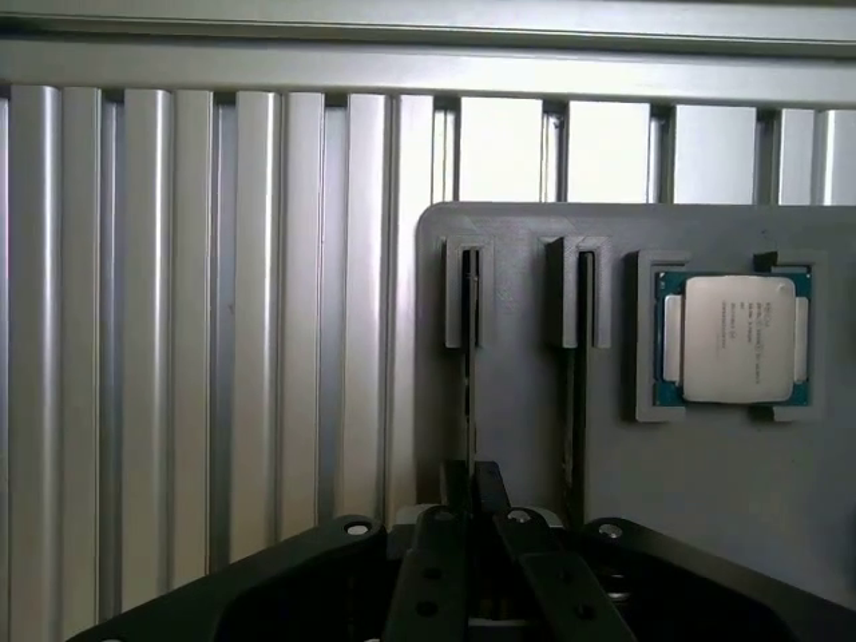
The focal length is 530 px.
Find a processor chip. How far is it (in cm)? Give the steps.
Location: (738, 360)
Endpoints: (738, 276), (738, 403)
Size in the image = 403 - 276 = 127 px
Real size ≈ 4.2 cm
Depth = focal length * real size / size in the image = 530 * 4.2 / 127 = 17.5 cm
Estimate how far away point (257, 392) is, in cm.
19.1
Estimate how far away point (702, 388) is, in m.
0.17
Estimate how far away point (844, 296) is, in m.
0.18
